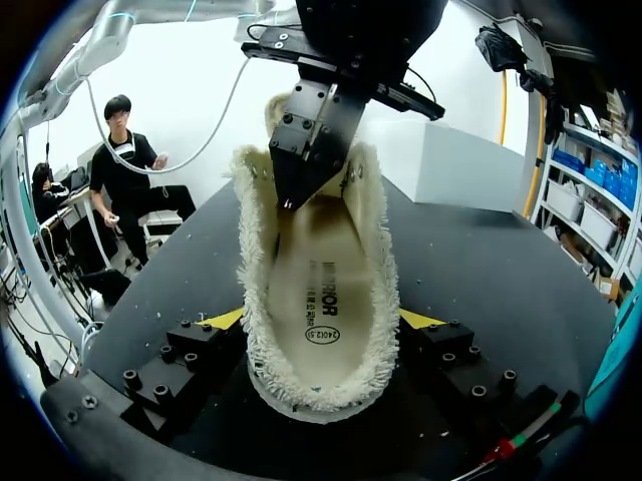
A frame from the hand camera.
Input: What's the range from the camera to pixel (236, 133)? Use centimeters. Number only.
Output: 132.9
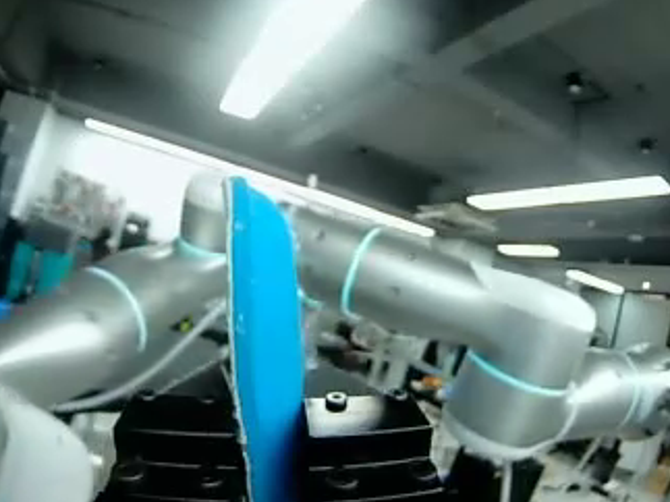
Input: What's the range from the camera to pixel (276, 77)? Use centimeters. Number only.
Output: 269.8
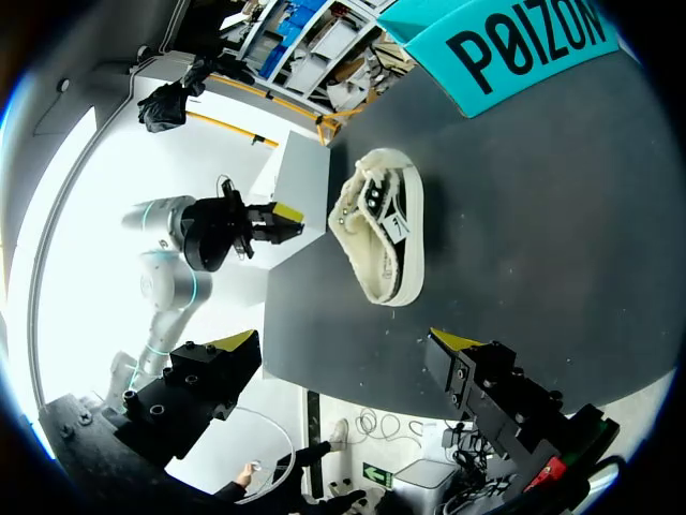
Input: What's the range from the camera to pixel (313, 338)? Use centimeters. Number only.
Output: 46.9
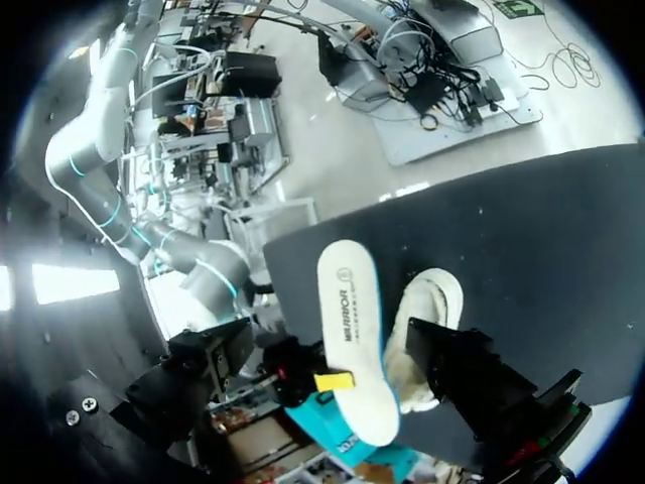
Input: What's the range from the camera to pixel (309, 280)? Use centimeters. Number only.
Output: 53.1
